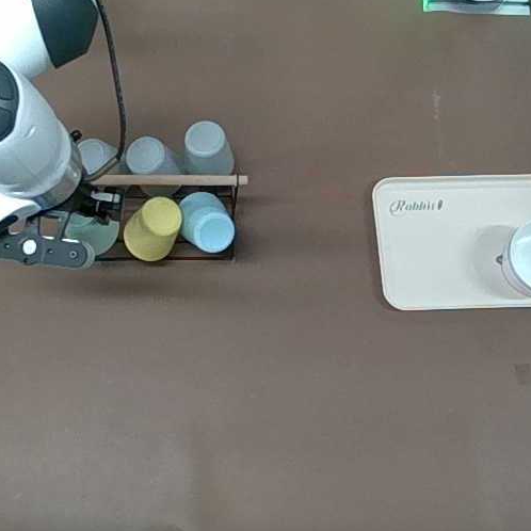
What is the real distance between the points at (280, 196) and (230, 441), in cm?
39.8
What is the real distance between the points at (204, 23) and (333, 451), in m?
0.748
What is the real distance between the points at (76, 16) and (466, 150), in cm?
80.8
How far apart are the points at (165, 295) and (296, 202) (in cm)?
26.6
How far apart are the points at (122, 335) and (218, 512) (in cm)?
29.0
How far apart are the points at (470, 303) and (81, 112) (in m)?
0.706
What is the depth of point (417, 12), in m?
1.255
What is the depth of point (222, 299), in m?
1.086
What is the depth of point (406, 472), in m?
1.002
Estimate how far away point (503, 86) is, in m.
1.204
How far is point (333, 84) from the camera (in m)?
1.209
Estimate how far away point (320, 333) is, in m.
1.069
